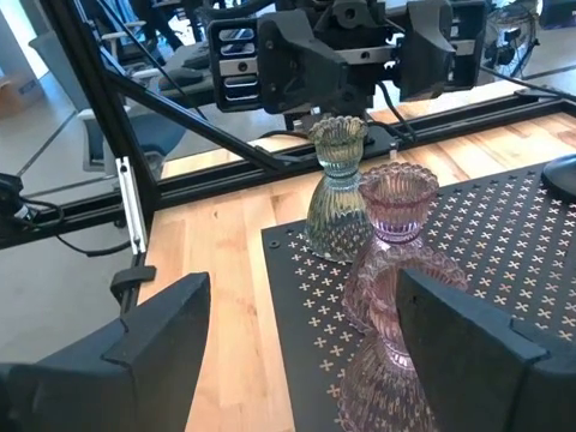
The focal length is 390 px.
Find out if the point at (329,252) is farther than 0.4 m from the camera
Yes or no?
no
